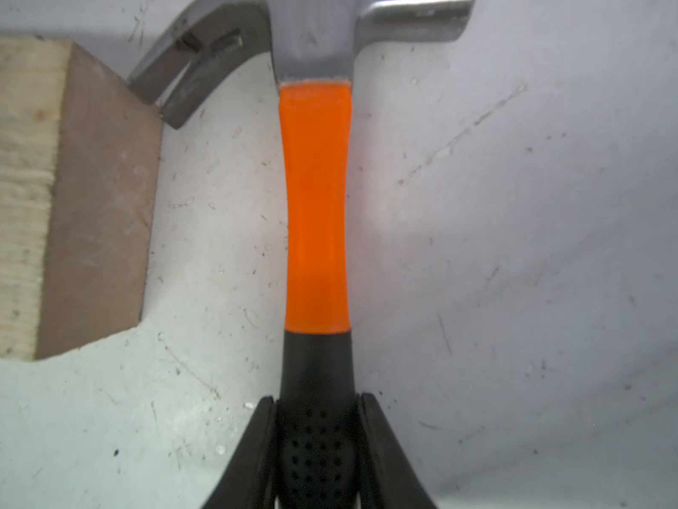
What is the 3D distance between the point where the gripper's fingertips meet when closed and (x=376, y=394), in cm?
2.3

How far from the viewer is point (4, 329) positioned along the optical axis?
0.07 meters

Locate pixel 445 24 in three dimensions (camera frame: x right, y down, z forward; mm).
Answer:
(35, -71, 96)

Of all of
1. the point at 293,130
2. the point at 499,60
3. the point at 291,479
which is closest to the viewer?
the point at 291,479

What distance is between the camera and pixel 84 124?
0.07 meters

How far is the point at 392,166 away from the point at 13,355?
4.90 inches

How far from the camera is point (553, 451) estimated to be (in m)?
0.11

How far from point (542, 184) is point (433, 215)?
1.52 inches

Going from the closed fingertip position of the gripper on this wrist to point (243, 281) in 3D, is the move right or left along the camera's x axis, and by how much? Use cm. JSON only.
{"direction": "left", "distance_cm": 2.9}

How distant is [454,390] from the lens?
0.349ft

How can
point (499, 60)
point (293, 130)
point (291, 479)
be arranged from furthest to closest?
point (499, 60) > point (293, 130) > point (291, 479)

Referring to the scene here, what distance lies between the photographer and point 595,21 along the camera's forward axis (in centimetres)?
10.6

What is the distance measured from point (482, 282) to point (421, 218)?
3.0cm

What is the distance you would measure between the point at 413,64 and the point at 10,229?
134mm

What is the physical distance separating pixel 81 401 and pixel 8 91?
0.340ft

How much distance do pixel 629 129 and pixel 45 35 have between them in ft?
0.74

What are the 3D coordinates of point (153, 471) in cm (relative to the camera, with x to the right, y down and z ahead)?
(-7.2, 7.8, 10.7)

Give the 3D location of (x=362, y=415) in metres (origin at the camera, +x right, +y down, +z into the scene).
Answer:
(0.006, 0.042, 0.083)

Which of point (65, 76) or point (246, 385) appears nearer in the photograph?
point (65, 76)

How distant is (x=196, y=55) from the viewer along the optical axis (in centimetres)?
9.2

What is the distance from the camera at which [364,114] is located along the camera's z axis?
0.11 metres

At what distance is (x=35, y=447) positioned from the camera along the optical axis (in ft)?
0.35

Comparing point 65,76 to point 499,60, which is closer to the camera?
point 65,76

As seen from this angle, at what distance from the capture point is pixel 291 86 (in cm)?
8.4

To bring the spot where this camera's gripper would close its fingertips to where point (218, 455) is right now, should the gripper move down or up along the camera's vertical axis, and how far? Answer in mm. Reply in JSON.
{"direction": "down", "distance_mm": 23}

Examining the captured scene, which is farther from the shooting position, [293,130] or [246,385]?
[246,385]

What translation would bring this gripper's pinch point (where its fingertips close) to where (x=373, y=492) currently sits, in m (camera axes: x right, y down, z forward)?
(0.015, -0.001, -0.033)
